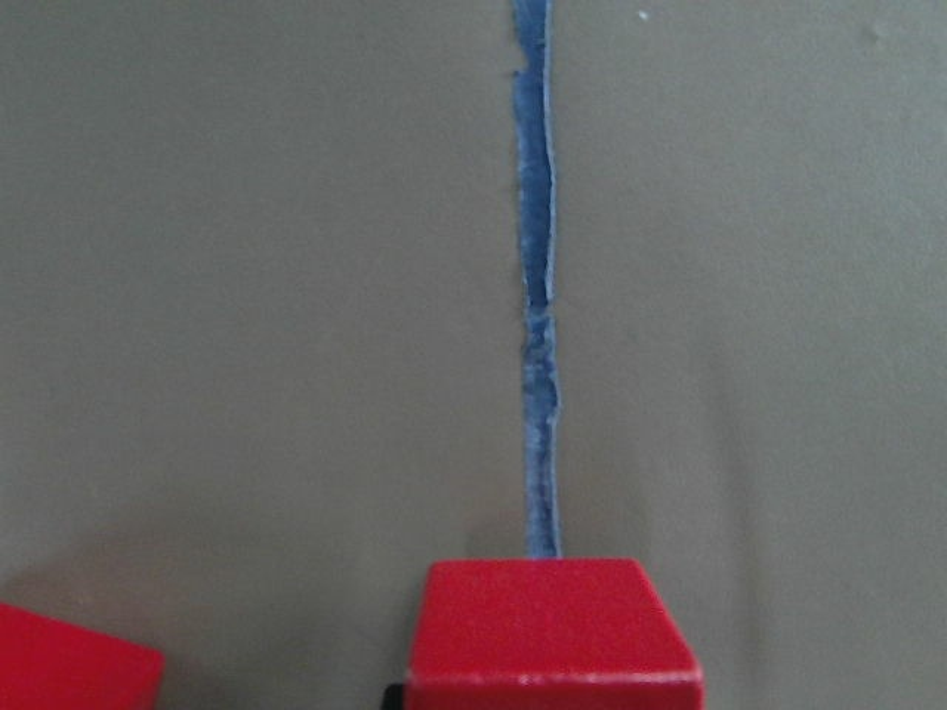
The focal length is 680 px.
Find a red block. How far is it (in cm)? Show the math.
Location: (518, 635)
Opposite edges: (416, 634), (679, 634)
Apparent span = 679 - 416 = 263 px
Actual span ≈ 4.6 cm
Depth = focal length × actual span / apparent span = 680 × 4.6 / 263 = 11.9 cm
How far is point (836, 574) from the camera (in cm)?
17.1
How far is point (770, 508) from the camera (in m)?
0.17
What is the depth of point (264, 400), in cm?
16.8
